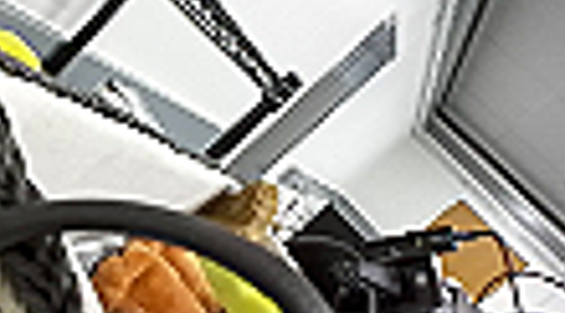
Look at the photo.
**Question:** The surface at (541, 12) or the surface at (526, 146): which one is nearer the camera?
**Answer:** The surface at (541, 12).

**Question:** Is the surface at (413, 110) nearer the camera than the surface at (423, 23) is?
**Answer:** No.

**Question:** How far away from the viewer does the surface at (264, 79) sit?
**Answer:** Roughly 0.62 meters.

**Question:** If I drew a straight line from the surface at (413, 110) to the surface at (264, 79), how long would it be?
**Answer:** Roughly 3.06 meters.

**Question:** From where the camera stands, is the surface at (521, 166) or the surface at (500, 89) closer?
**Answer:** The surface at (500, 89).

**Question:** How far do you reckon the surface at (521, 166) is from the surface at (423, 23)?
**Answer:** Roughly 2.38 meters.

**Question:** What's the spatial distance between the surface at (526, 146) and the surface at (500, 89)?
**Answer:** Roughly 0.58 meters.

